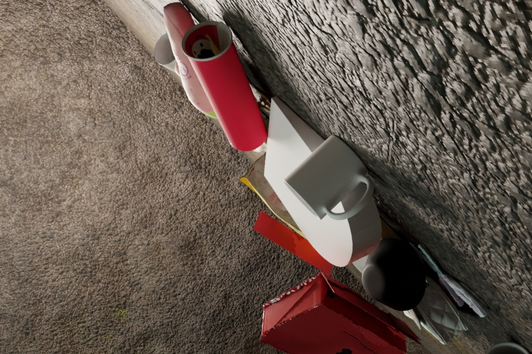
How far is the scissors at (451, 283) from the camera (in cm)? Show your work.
Edges: (411, 244), (484, 317)
Real size across the line of sight ≈ 16.0 cm
Size in the image = sqrt((484 - 411)^2 + (317 - 244)^2) = 103 px
Focal length ≈ 550 px
Distance = focal length * real size / size in the image = 550 * 16.0 / 103 = 85.4 cm
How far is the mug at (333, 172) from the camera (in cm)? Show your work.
Edges: (309, 155), (361, 210)
Real size across the line of sight ≈ 10.0 cm
Size in the image = sqrt((361 - 309)^2 + (210 - 155)^2) = 76 px
Distance = focal length * real size / size in the image = 550 * 10.0 / 76 = 72.4 cm
